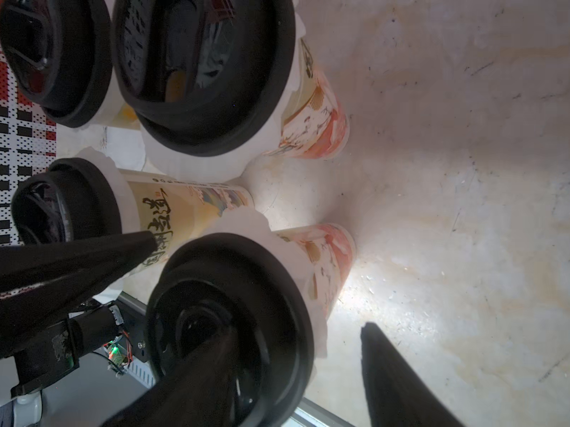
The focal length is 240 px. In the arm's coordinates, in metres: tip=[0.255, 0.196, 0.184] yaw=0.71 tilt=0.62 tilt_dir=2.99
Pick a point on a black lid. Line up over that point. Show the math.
Black lid: pixel (203, 66)
Going straight down, the gripper lands at: (299, 345)
Error right in the image ≈ -0.033 m
Error up in the image ≈ 0.102 m
Image right, in the arm's axes = (cos(yaw), sin(yaw)) = (cos(0.71), sin(0.71)) = (0.758, 0.652)
Image up, in the arm's axes = (-sin(yaw), cos(yaw)) = (-0.652, 0.758)
Move = error right * image right + error up * image up = -0.033 * (0.758, 0.652) + 0.102 * (-0.652, 0.758) = (-0.092, 0.056) m
Goal = tip + move = (0.255, 0.196) + (-0.092, 0.056) = (0.163, 0.252) m
Distance to move = sqrt((-0.092)^2 + 0.056^2) = 0.108 m
Lined up before the move (within 0.02 m)? 0.108 >= 0.02, so no
